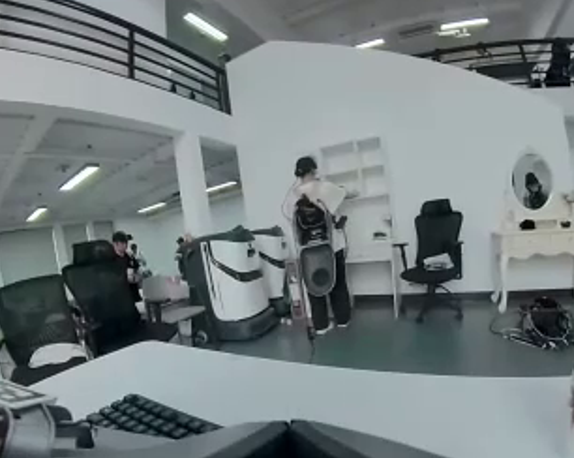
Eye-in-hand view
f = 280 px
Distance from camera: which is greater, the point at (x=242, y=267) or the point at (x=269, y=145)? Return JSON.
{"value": "point at (x=269, y=145)"}

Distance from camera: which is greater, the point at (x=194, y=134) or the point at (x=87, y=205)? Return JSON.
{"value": "point at (x=87, y=205)"}

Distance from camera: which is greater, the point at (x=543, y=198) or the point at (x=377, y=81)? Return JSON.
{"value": "point at (x=377, y=81)"}

